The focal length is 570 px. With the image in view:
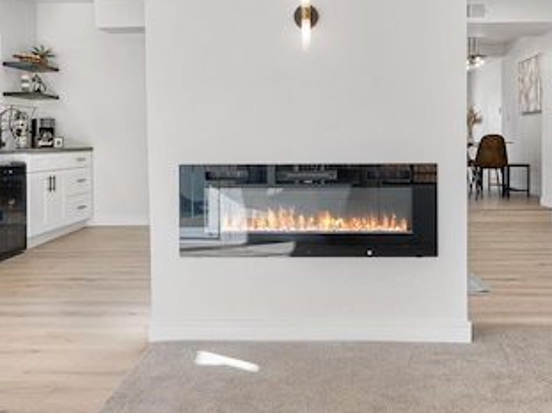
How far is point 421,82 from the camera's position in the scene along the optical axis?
277 cm

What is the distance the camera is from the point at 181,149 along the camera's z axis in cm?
291

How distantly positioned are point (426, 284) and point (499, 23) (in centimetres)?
384

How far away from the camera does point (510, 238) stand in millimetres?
5376

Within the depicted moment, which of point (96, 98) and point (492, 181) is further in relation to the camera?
point (492, 181)

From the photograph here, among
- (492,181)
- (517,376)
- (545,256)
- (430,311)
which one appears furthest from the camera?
(492,181)

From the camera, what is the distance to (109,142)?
6.32 metres

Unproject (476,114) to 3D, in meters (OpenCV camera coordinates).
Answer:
(3.80, -1.75, 10.51)

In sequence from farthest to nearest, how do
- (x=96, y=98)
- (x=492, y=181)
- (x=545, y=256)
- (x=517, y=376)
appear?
(x=492, y=181)
(x=96, y=98)
(x=545, y=256)
(x=517, y=376)

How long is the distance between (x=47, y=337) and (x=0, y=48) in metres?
3.74

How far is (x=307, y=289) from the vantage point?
9.69 feet

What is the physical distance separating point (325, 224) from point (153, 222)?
87cm

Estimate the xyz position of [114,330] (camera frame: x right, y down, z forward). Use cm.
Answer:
(-85, 65, 321)

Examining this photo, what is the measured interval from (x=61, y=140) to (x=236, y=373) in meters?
4.42

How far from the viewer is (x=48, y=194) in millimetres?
5532

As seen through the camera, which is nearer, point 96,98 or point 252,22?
point 252,22

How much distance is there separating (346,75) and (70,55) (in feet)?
14.3

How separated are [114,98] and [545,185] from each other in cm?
539

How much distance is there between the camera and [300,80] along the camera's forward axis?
2.84 m

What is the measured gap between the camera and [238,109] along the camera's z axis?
287cm

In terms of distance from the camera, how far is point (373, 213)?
2876 mm

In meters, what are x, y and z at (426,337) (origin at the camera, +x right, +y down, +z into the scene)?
(0.75, 0.64, 2.88)

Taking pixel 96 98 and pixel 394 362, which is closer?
pixel 394 362
